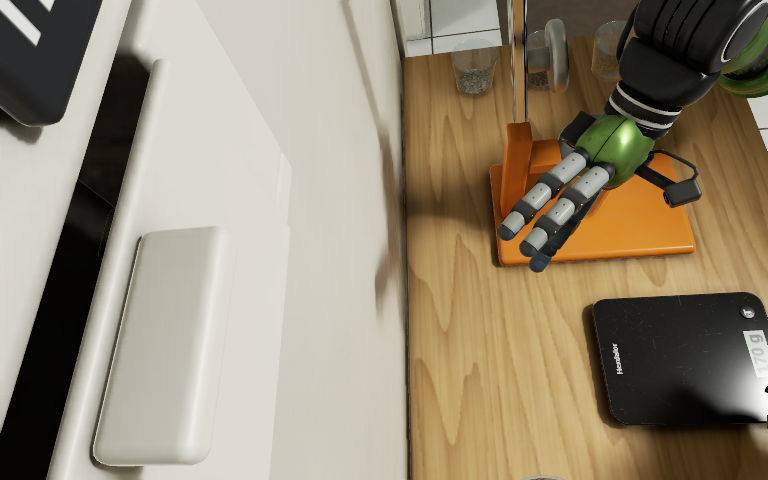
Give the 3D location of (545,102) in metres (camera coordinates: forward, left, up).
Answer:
(0.915, -0.286, 0.243)

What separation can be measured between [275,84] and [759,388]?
0.704m

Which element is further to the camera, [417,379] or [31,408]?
[417,379]

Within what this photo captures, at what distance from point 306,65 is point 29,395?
0.286m

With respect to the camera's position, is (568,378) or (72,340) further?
(568,378)

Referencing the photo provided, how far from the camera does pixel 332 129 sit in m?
0.407

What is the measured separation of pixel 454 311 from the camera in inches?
30.64

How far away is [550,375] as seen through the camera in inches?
28.22

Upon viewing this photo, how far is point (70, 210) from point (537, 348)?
2.306ft

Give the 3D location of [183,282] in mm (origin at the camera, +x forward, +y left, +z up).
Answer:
(66, 26, -5)

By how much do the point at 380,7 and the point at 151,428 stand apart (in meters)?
0.809

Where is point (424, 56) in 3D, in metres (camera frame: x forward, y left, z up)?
(1.008, -0.079, 0.358)

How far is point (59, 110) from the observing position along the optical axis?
56 millimetres

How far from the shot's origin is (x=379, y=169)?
64.6cm

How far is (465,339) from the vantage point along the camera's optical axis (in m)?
0.757

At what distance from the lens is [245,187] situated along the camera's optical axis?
109 mm

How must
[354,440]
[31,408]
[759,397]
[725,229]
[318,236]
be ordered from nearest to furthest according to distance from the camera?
[31,408] < [318,236] < [354,440] < [759,397] < [725,229]

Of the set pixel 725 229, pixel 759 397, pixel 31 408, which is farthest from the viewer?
pixel 725 229

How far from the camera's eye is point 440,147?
2.985 ft

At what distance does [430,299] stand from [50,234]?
29.33 inches

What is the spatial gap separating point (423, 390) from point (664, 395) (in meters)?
0.313

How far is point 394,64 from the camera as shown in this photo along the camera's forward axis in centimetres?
92.3

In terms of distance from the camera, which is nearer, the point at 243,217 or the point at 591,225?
the point at 243,217
